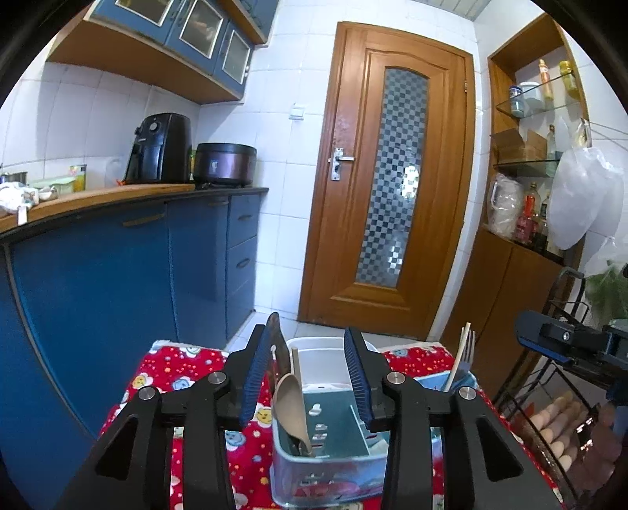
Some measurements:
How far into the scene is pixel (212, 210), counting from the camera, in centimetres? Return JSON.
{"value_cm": 81.5}
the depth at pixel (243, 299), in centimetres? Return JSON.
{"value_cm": 133.2}
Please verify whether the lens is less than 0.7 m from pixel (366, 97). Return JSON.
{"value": false}
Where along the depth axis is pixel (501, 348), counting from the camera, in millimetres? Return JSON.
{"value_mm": 707}
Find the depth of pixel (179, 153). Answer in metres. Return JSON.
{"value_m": 0.746}
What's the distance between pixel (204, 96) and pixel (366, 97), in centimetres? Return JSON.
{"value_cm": 89.8}
